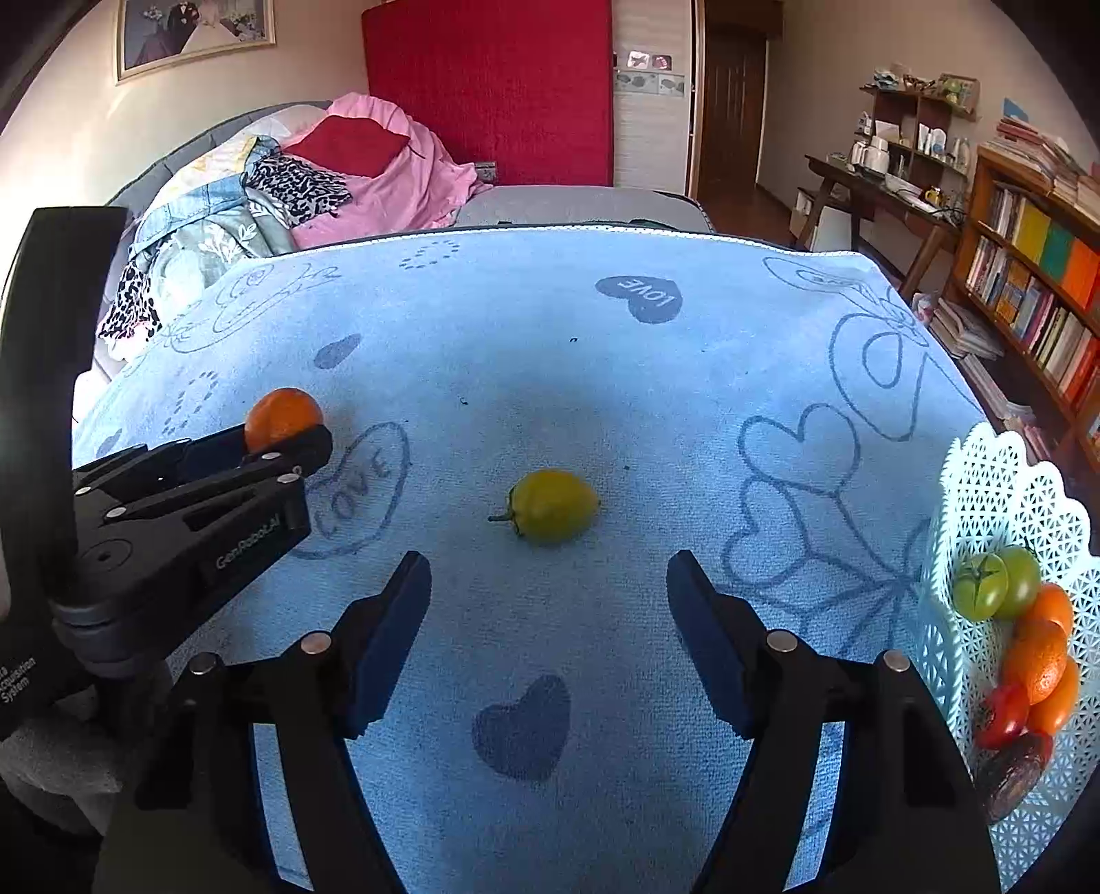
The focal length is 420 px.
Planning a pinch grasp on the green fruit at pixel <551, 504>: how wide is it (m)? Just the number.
0.031

